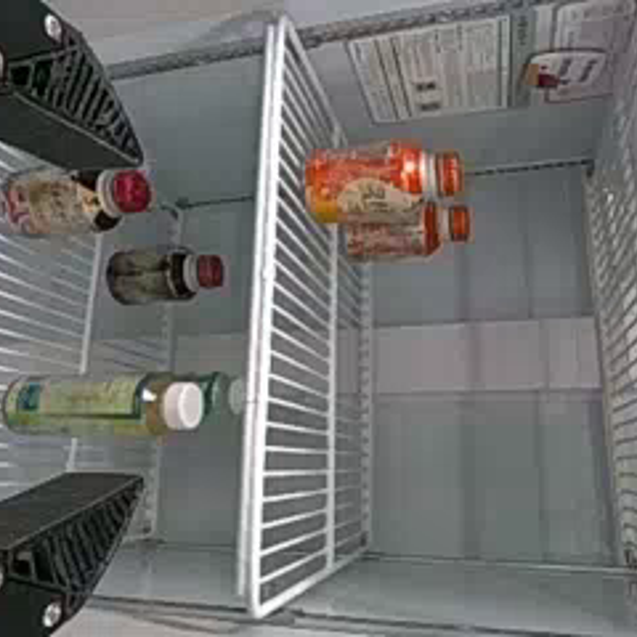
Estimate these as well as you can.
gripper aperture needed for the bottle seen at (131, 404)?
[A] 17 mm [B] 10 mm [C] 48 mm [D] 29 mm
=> C
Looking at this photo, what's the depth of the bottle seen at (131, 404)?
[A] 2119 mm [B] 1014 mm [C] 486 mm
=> C
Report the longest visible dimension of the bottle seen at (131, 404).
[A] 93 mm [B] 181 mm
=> B
